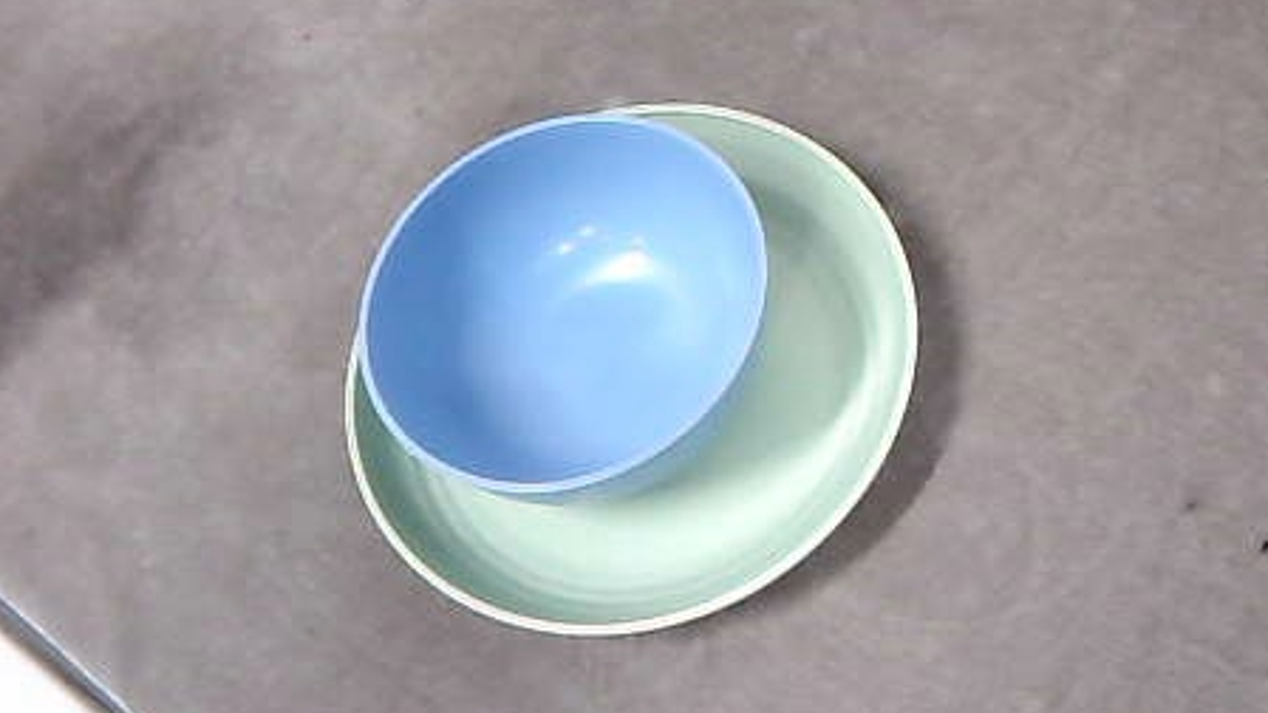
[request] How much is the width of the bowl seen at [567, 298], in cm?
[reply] 12.5 cm
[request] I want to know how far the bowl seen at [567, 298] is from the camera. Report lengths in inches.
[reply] 18.1 in
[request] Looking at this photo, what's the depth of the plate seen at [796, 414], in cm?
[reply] 43.1 cm
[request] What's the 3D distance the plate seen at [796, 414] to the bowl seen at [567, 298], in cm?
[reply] 9.7 cm
